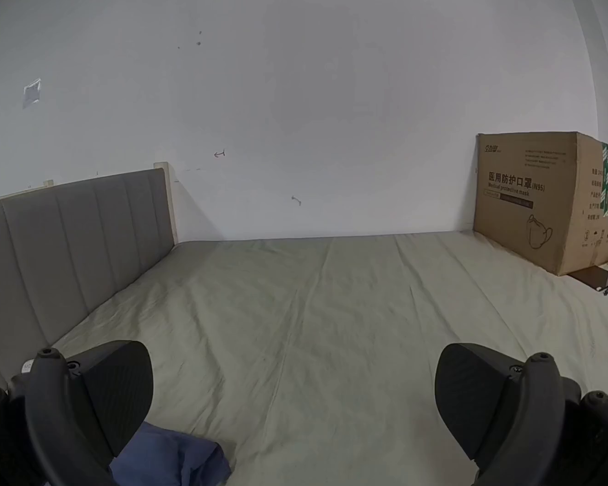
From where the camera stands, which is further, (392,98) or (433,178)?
(433,178)

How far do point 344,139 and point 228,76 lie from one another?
593mm

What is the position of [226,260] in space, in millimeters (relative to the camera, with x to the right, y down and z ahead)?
(-284, 69, 934)

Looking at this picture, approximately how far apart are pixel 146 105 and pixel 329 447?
139.9 cm

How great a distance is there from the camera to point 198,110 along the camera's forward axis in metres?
1.00

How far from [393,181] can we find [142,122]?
123.0cm

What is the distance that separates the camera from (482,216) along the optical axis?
1.12 m

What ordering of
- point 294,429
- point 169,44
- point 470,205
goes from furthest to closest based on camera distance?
point 470,205, point 169,44, point 294,429

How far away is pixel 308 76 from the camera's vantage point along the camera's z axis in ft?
3.17

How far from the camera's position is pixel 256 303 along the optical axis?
0.65 metres

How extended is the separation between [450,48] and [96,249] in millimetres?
1664

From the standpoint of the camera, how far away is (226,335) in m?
0.52

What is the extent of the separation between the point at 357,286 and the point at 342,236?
0.51m

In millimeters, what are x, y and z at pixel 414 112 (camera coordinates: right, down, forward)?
(513, -585, 1022)

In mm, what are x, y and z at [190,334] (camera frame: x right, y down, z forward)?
(-244, 204, 514)

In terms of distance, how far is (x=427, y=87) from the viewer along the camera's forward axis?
97.8 centimetres

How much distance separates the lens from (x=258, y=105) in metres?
1.01

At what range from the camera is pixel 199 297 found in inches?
26.33

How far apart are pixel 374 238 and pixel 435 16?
45.79 inches

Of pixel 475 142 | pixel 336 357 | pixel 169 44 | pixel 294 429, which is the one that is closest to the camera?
pixel 294 429

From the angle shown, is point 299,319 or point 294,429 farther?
point 299,319

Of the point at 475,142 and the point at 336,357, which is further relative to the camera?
the point at 475,142

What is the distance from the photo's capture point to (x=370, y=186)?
1132 millimetres
